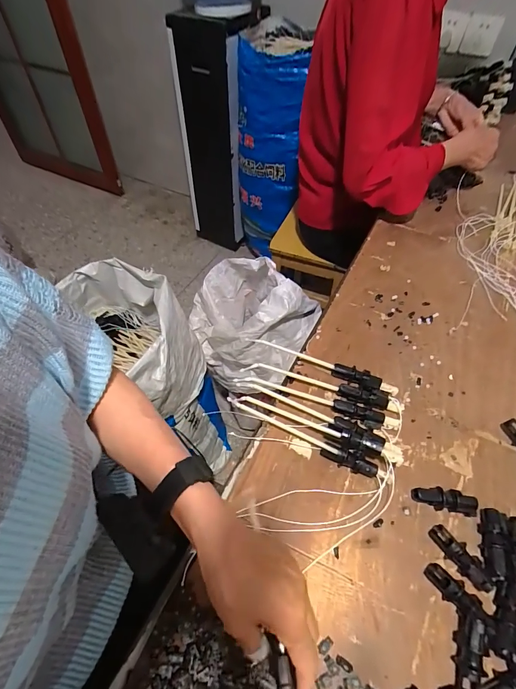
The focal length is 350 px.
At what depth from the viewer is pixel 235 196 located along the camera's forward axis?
146.8cm

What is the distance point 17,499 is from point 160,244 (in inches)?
64.11

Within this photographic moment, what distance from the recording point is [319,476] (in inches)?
16.44

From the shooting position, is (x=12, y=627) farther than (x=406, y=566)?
No

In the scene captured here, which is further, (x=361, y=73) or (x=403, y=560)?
(x=361, y=73)

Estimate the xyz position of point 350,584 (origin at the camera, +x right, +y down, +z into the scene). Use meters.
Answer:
(0.095, 0.249, 0.353)

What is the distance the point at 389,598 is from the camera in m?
0.348

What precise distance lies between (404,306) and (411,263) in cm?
11.8

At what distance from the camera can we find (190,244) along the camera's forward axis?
168.3 cm

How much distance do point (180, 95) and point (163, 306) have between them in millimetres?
887

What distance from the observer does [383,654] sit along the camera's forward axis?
320mm

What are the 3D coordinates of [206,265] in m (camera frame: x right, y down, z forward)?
(-0.242, -0.367, 1.637)

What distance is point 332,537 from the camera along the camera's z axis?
0.377 m

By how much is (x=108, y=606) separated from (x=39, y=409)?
222 millimetres

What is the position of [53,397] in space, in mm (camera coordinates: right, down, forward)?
(-143, 37, 239)

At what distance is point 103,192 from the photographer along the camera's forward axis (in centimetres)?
189.9

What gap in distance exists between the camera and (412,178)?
653 mm

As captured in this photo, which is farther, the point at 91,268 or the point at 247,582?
the point at 91,268

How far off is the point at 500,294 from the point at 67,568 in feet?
2.294

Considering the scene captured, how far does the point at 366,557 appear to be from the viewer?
0.368 meters

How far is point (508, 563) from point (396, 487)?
0.122m

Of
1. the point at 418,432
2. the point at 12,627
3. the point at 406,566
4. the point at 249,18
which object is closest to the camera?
the point at 12,627

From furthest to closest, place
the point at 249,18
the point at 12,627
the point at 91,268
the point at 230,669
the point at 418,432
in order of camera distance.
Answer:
the point at 249,18, the point at 91,268, the point at 418,432, the point at 230,669, the point at 12,627
